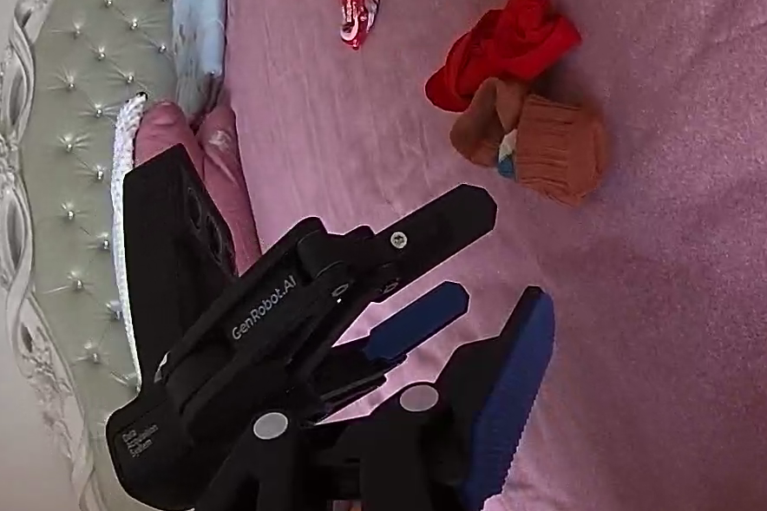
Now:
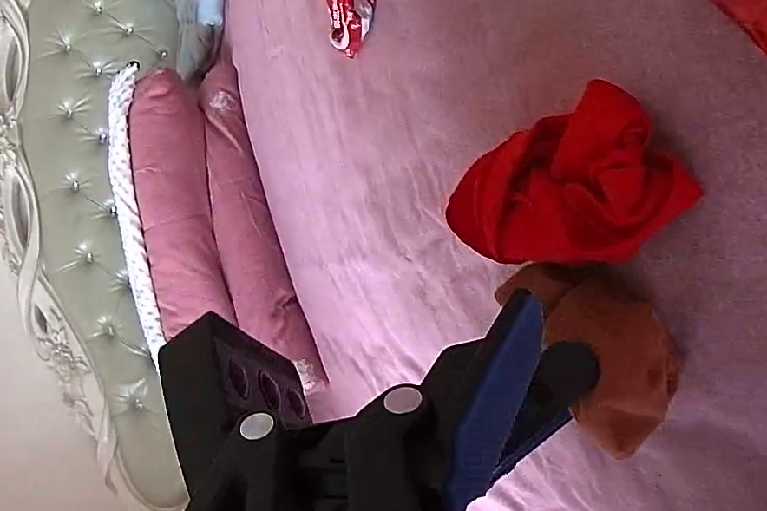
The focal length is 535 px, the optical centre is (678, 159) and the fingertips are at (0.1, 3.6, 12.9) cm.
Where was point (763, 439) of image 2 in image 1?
[636, 233]
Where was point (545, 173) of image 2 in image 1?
[489, 37]
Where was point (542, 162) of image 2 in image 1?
[487, 33]
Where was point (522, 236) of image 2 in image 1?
[474, 74]
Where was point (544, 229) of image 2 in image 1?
[487, 65]
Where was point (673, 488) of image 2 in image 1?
[583, 324]
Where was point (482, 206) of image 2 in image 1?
[449, 66]
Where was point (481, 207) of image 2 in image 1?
[448, 68]
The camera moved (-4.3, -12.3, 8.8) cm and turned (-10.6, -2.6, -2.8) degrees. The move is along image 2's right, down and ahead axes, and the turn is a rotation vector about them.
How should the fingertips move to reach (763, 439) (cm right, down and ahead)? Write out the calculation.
Match in image 1: (636, 233)
Lens distortion: too large to triangulate
Estimated depth ≈ 17.9 cm
Right of the camera ≈ 3.2 cm
Down from the camera ≈ 10.5 cm
From the fingertips = (right, down, depth) - fingertips = (3.2, 10.5, 17.9) - (0.1, 3.6, 12.9) = (3.1, 6.9, 5.0) cm
Would closing now pinch that exact spot? no
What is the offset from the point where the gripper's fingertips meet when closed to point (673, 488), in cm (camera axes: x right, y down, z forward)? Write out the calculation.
Match in image 1: (583, 324)
Lens distortion: too large to triangulate
Estimated depth ≈ 22.0 cm
Right of the camera ≈ -0.2 cm
Down from the camera ≈ 15.7 cm
From the fingertips = (right, down, depth) - fingertips = (-0.2, 15.7, 22.0) - (0.1, 3.6, 12.9) = (-0.3, 12.1, 9.1) cm
Would closing now pinch that exact spot? no
